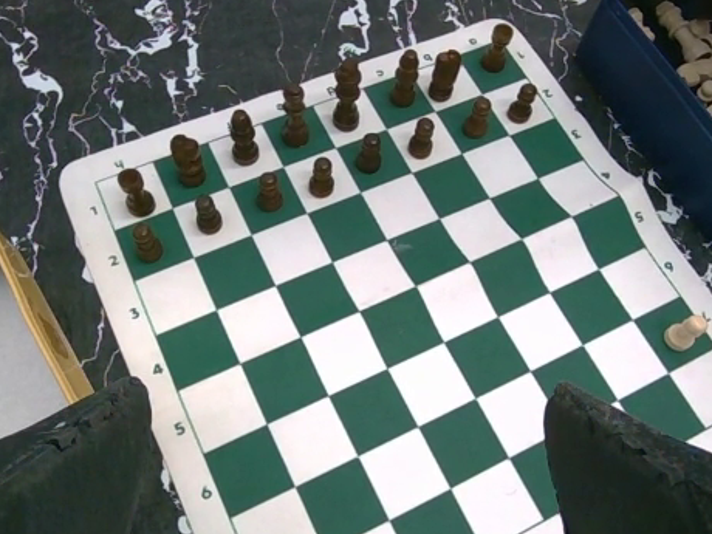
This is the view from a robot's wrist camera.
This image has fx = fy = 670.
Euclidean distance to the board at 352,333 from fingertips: 23.6 cm
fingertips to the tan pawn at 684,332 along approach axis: 15.7 cm
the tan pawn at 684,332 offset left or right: right: 19.2 cm
